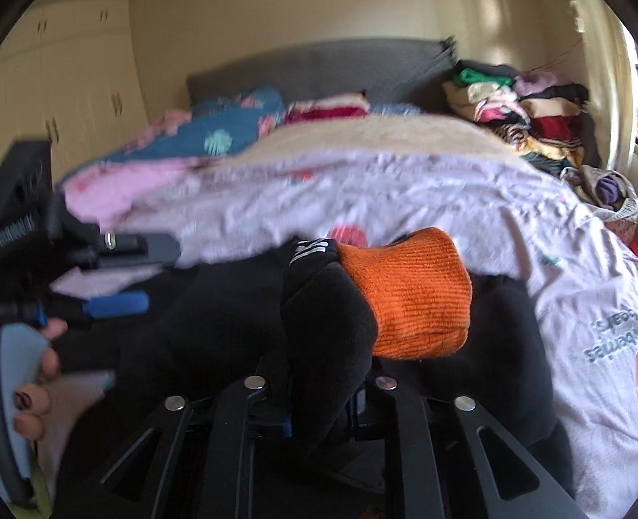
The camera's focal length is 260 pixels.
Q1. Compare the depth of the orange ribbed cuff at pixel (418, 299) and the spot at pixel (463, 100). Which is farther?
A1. the spot at pixel (463, 100)

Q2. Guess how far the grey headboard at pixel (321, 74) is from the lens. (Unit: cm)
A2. 151.1 cm

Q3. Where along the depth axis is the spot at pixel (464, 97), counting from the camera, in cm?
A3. 111.5 cm

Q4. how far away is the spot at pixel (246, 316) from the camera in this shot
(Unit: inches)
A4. 9.2 in

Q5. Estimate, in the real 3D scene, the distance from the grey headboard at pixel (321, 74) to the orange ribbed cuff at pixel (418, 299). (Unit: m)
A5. 1.952 m

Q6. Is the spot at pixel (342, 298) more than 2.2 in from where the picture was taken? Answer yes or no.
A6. yes

